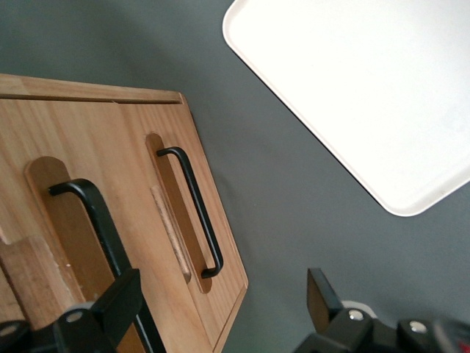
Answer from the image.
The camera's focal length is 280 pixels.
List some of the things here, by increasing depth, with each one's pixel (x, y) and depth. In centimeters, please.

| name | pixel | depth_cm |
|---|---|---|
| wooden cabinet | [52, 261] | 19.0 |
| white tray | [384, 85] | 36.4 |

